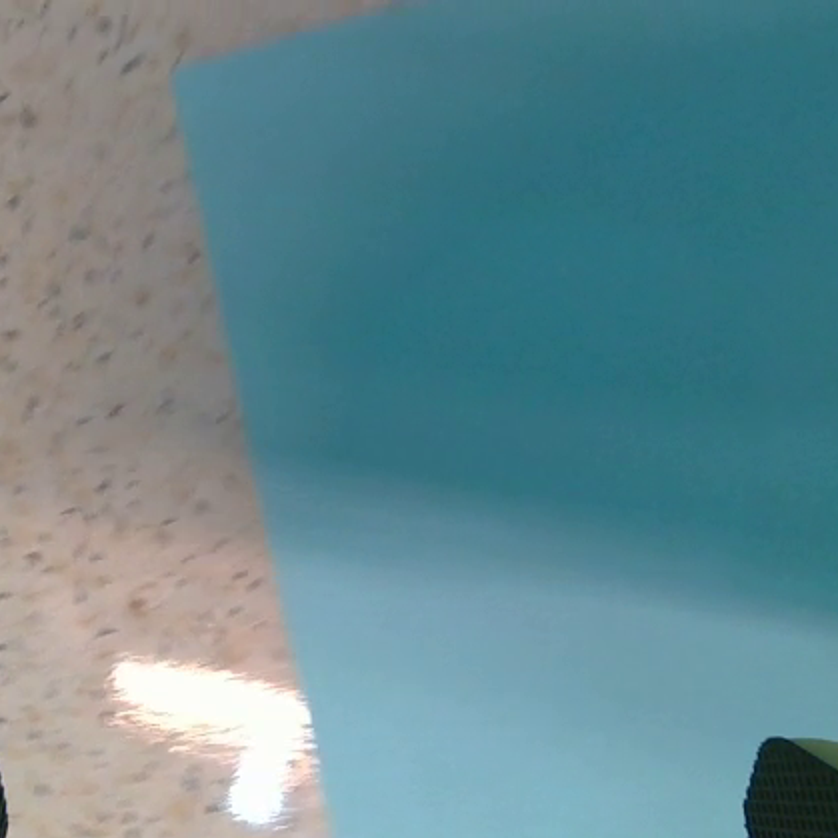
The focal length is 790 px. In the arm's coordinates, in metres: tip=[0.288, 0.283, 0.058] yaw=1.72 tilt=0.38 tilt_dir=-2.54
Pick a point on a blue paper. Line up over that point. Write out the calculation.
Blue paper: pixel (611, 295)
Where the gripper would land: (420, 645)
Offset right in the picture ~ 0.031 m
Offset up in the picture ~ 0.061 m
Picture right, in the arm's axes = (cos(yaw), sin(yaw)) = (cos(1.72), sin(1.72)) = (-0.149, 0.989)
Picture up, in the arm's axes = (-sin(yaw), cos(yaw)) = (-0.989, -0.149)
Move = offset right * picture right + offset up * picture up = 0.031 * (-0.149, 0.989) + 0.061 * (-0.989, -0.149) = (-0.065, 0.022) m
Goal = tip + move = (0.288, 0.283) + (-0.065, 0.022) = (0.223, 0.305) m
Length of the move = sqrt((-0.065)**2 + 0.022**2) = 0.069 m
Lined up to begin with (within 0.02 m)? 0.069 >= 0.02, so no
